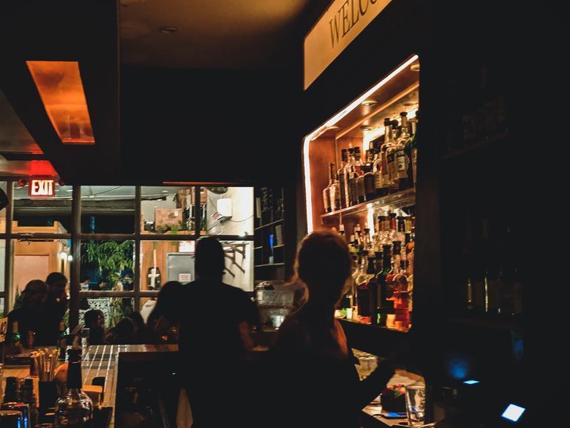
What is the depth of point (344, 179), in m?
4.41
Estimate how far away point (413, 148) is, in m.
3.42
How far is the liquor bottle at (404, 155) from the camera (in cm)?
342.2
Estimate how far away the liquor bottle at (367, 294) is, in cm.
398.0
